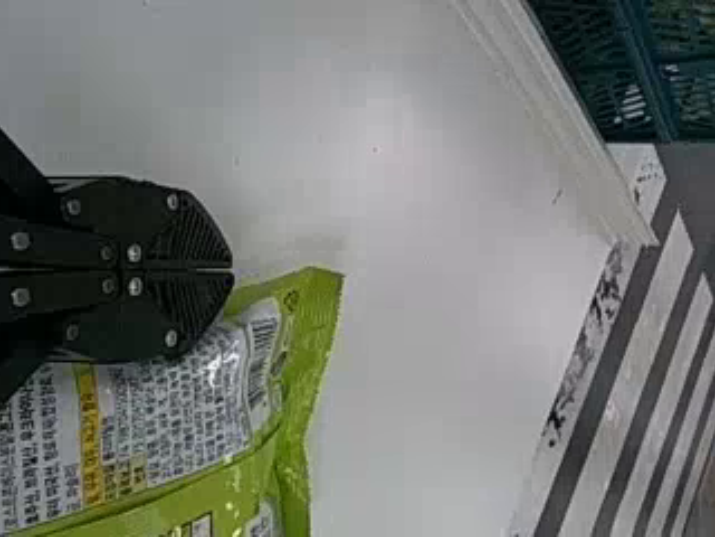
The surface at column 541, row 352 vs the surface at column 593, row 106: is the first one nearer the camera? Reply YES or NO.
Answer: NO
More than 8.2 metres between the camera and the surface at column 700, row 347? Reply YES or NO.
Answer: NO
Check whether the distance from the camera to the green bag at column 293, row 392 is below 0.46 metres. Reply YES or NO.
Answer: YES
